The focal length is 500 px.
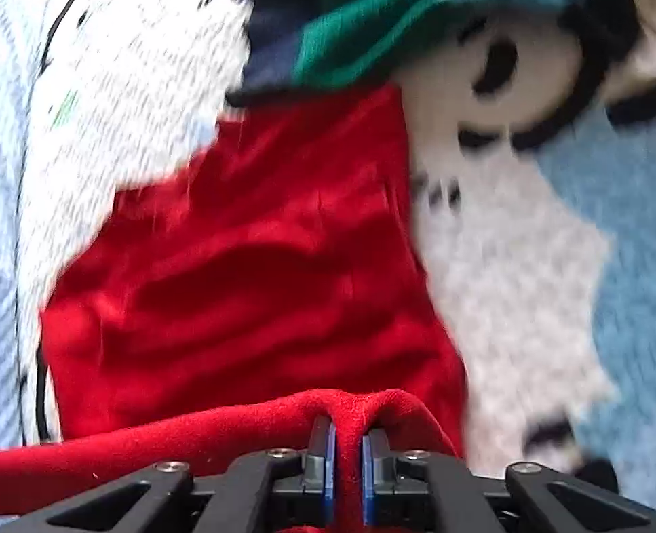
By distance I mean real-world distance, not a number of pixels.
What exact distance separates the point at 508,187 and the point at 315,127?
0.481ft

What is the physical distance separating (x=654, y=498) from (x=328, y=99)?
0.332m

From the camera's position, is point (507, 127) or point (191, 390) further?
point (191, 390)

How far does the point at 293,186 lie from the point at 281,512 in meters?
0.287

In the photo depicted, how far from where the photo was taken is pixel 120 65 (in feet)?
1.843

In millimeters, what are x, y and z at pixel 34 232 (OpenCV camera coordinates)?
(-393, -54, 597)

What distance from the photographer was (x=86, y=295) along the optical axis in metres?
0.464

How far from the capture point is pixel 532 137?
0.917ft

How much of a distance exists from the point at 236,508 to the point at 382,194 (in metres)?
0.256

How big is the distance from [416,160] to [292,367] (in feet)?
0.514

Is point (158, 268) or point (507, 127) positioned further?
point (158, 268)

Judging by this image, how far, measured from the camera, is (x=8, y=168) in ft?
2.075

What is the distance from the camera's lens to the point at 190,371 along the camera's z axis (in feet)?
1.196

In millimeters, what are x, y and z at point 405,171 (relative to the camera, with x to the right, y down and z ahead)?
(49, -61, 318)

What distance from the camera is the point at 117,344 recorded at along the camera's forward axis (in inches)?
16.29

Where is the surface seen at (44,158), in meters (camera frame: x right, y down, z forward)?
(-0.401, -0.161, 0.626)

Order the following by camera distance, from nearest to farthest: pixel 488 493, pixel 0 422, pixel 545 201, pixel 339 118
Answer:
pixel 488 493, pixel 545 201, pixel 339 118, pixel 0 422

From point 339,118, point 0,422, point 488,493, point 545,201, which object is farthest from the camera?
point 0,422

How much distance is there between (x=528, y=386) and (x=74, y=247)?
19.57 inches

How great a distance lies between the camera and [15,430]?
0.521 meters

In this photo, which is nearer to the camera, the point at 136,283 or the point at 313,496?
the point at 313,496

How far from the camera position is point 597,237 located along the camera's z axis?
25.0cm

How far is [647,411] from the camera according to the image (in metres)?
0.219
